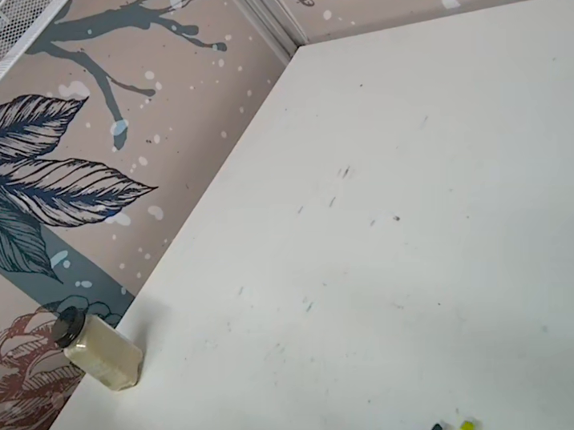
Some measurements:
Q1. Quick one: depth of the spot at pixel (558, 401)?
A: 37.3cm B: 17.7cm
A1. A

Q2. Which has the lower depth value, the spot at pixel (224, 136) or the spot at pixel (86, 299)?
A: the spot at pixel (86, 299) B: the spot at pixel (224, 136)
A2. A

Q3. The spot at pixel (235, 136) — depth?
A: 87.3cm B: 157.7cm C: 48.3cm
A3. A

